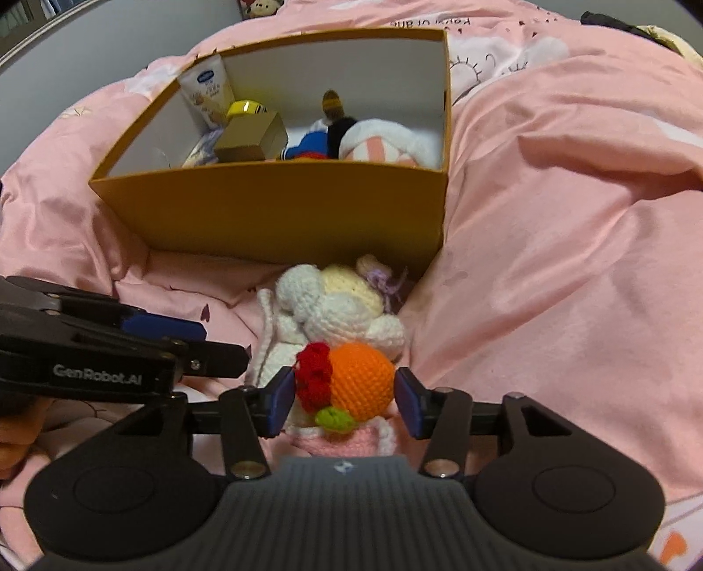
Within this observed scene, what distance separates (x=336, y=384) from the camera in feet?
0.447

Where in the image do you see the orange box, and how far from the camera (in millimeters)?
(281, 211), 206 millimeters

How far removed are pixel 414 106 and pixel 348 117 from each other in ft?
0.412

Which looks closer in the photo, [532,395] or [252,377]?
[532,395]

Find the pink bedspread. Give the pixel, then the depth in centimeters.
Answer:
[548, 245], 14.7 centimeters

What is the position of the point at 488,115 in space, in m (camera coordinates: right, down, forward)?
(0.133, -0.167, 0.251)

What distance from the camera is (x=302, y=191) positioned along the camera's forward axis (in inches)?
7.30

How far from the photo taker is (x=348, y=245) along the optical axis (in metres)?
0.224

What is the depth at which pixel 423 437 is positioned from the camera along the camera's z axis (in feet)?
0.304

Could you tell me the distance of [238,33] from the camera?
550 millimetres

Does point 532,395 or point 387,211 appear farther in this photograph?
point 387,211

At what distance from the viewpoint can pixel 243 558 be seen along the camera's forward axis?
0.112ft

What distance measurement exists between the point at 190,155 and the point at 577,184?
389 millimetres

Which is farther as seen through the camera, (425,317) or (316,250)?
(316,250)

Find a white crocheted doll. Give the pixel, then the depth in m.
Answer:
(338, 312), 0.183 m

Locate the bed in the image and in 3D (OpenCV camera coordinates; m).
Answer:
(571, 110), at (0.182, -0.149, 0.185)

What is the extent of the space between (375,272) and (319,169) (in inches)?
2.90

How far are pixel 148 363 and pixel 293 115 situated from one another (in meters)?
0.365

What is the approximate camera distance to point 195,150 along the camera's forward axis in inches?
13.40

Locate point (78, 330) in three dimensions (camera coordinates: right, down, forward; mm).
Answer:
(-98, 13, 91)

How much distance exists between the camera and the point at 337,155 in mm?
251
